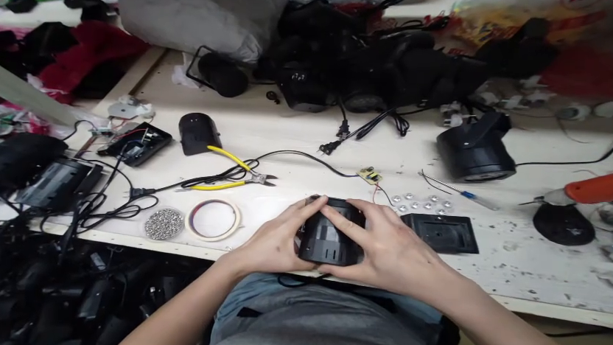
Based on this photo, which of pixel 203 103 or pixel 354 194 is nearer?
pixel 354 194

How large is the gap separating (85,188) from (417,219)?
0.548 metres

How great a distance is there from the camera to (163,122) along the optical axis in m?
0.450

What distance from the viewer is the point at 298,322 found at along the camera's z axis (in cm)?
25.3

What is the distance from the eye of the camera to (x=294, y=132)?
1.517ft

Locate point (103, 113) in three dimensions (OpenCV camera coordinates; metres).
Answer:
(-0.440, -0.173, 0.430)

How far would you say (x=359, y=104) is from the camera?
1.523 feet

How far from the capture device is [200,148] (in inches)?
15.91

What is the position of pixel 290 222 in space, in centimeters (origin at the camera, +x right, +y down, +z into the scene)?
(-2.3, 8.7, 30.3)

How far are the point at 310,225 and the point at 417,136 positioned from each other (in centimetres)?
31.6

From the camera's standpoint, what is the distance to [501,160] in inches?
15.13

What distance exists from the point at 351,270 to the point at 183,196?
0.299 metres

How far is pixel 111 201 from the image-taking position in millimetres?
359

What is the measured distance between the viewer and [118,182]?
38.0cm

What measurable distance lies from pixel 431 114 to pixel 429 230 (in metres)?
0.304

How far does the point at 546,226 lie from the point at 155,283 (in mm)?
933

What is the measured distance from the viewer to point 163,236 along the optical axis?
0.337 metres

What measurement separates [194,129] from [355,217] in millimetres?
342

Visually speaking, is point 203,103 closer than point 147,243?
No

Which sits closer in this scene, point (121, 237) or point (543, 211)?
point (121, 237)

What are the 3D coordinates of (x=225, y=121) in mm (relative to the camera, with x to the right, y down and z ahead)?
(-173, -144, 465)
